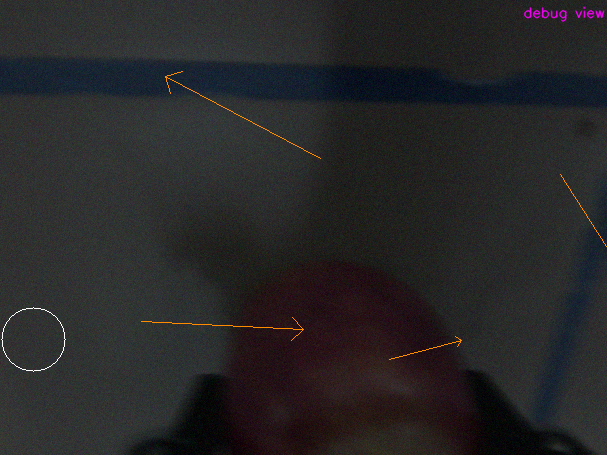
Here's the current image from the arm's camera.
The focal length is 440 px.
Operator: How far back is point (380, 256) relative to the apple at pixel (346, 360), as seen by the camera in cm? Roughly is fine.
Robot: Approximately 4cm.
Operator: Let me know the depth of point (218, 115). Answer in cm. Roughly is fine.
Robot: 14cm or so.
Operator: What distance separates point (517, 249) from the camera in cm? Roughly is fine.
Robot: The depth is 16cm.
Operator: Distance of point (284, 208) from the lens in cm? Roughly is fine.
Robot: The camera is 15cm from point (284, 208).
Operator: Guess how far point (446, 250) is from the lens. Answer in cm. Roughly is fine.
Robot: Estimated at 16cm.
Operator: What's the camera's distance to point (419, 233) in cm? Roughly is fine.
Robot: 16cm, roughly.
